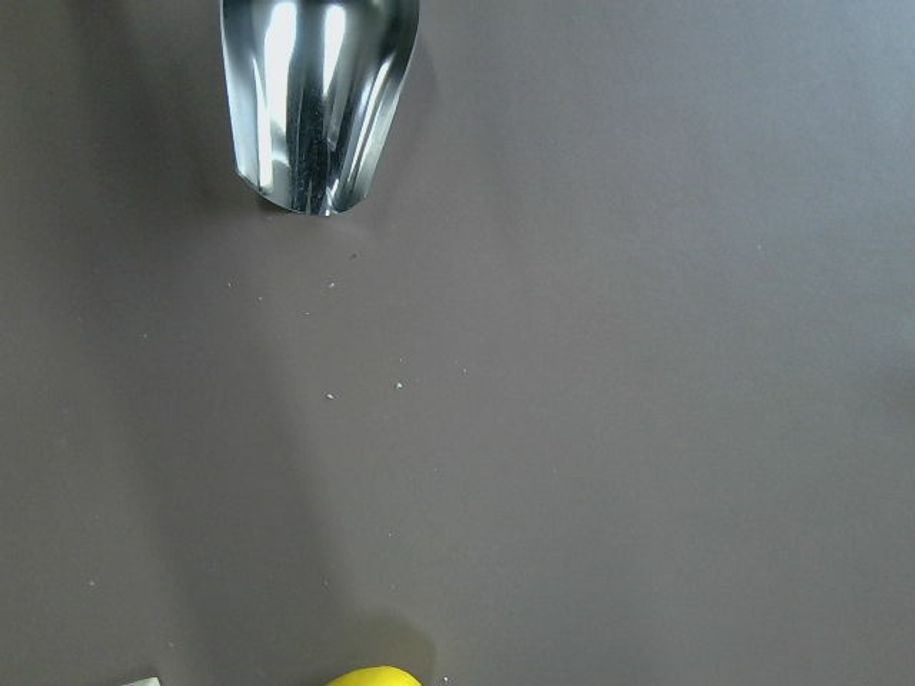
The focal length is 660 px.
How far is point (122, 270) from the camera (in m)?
0.361
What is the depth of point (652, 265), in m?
0.376
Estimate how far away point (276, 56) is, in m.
0.329
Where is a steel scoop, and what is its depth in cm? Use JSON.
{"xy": [316, 67], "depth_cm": 33.4}
